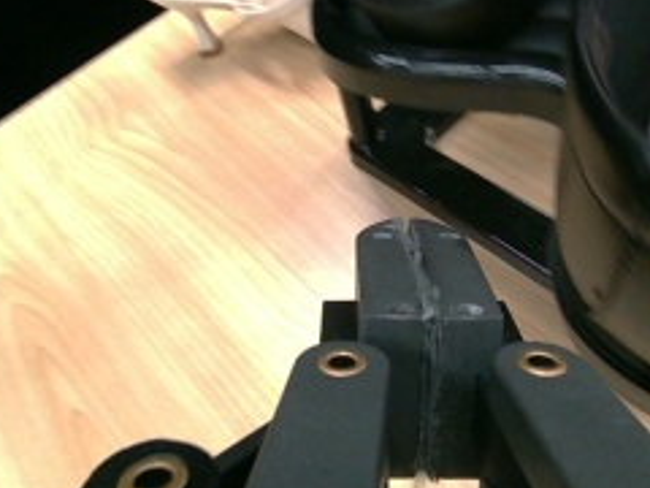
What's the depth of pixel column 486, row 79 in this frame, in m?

0.210

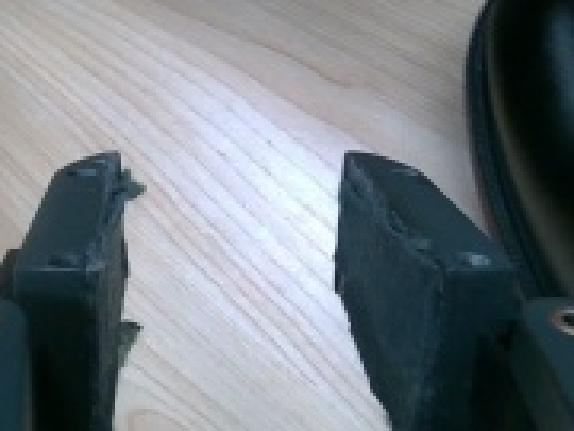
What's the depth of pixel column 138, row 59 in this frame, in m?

0.279

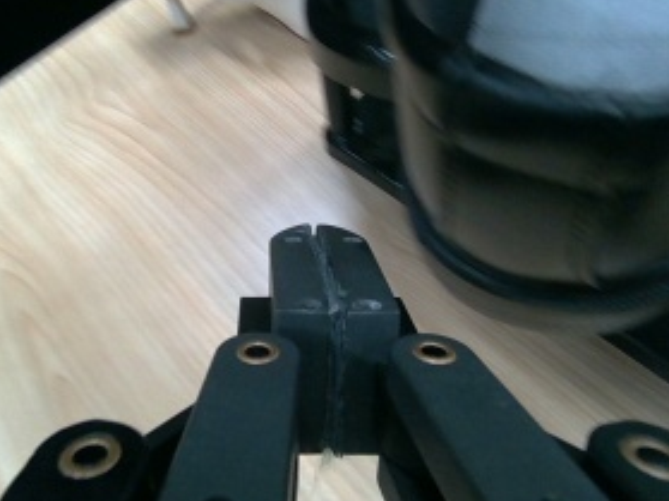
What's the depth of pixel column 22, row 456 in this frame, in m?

0.243

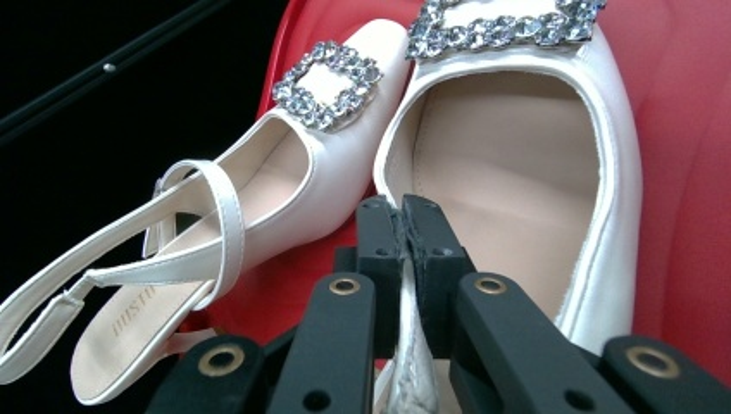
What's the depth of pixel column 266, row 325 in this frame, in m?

0.229

